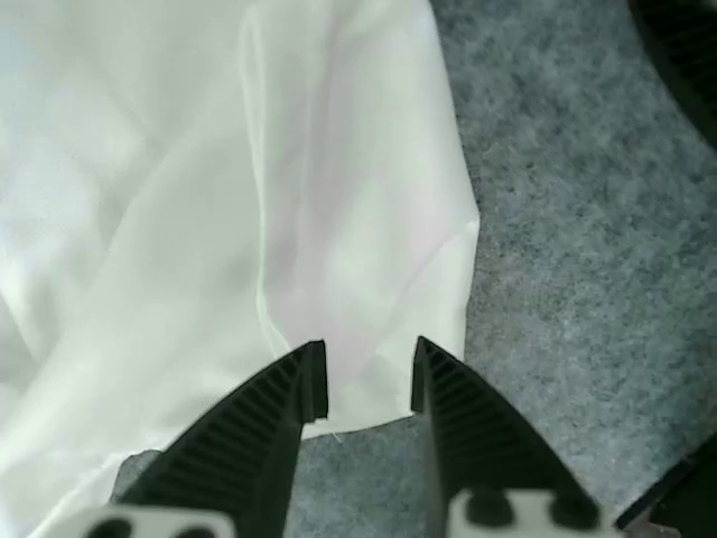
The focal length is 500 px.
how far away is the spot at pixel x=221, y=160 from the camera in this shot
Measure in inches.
That's 5.7 inches.
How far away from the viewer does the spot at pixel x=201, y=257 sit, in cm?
Estimated at 15.8 centimeters.
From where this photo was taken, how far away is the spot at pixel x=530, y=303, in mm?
The spot at pixel x=530, y=303 sits about 170 millimeters away.
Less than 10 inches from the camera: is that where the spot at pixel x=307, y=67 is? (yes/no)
Yes.
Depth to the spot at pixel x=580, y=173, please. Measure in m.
About 0.150 meters from the camera.
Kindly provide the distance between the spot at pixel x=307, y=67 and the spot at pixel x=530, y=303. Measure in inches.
Close to 4.0 inches.
